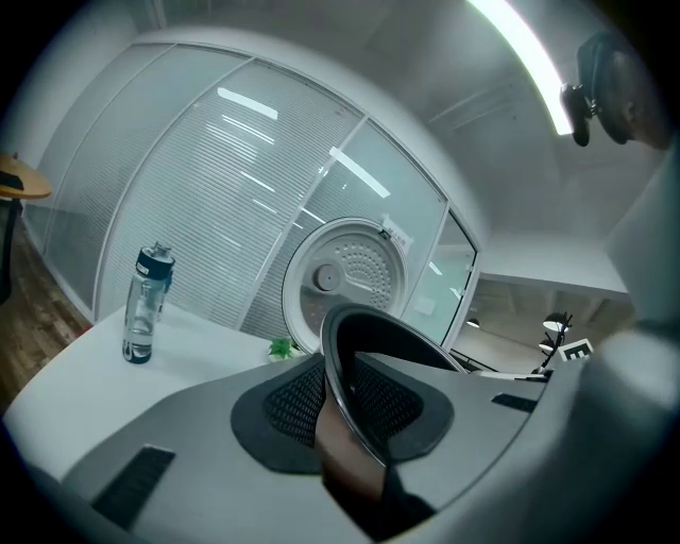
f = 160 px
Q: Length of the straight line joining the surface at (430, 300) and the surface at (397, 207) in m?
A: 1.023
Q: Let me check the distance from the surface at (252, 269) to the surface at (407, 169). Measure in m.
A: 1.394
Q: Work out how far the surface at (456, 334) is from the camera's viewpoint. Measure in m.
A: 1.616
